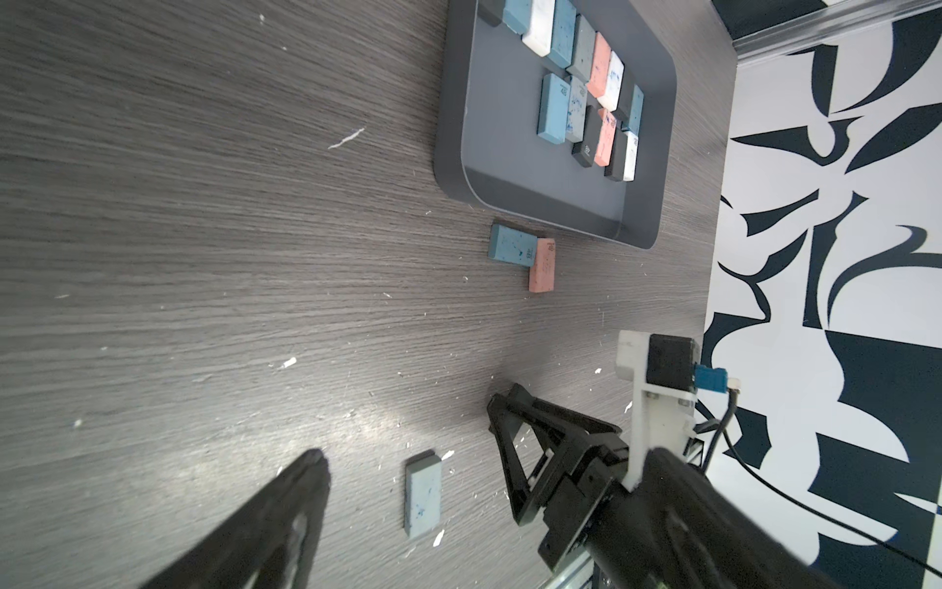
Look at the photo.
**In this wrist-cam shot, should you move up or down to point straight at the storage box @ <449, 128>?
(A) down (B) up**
B

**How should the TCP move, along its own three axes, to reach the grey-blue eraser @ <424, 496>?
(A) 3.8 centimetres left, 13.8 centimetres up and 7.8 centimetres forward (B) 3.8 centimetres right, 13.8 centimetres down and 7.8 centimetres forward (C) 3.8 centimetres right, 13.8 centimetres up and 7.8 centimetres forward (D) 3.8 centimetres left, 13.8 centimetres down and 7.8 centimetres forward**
D

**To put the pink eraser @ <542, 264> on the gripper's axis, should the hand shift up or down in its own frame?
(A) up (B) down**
B

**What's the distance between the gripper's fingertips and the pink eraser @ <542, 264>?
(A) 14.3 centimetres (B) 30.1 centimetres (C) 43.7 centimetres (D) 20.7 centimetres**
D

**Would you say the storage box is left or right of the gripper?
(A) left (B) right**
A

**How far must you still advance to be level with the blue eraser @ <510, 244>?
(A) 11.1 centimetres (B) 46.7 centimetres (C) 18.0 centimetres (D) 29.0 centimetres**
C

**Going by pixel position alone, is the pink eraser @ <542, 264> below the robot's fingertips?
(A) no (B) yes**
A

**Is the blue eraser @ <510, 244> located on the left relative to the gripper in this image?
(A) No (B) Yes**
A

